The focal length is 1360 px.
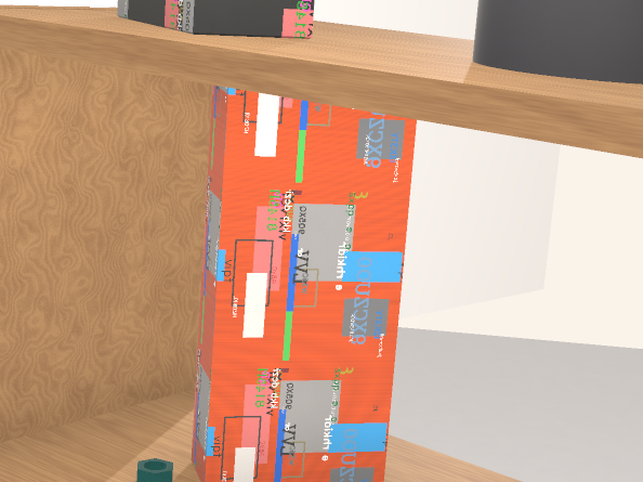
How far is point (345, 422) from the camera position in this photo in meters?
0.627

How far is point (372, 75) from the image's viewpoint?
0.442 metres

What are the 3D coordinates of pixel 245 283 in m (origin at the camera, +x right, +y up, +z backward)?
(-0.034, -0.019, -0.599)

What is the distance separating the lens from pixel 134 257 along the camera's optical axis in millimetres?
700

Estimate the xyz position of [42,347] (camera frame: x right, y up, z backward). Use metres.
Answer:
(-0.136, -0.052, -0.664)

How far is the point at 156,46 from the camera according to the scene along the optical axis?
1.657ft

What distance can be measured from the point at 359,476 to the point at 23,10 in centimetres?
26.2

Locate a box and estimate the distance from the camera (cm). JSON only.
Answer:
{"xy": [299, 291], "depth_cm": 60.6}

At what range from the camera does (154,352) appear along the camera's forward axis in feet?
2.376

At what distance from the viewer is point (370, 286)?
2.016 ft

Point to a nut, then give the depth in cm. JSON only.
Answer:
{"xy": [155, 474], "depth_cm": 61.0}

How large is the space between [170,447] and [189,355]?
0.090 m

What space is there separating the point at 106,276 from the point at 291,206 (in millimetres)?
136

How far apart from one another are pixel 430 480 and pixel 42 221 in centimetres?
22.2

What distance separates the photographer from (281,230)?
0.598 meters

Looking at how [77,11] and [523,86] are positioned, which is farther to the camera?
[77,11]

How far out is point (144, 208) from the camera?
69.8 cm

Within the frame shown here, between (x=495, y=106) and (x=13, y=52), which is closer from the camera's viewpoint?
(x=495, y=106)

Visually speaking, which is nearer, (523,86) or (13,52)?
(523,86)
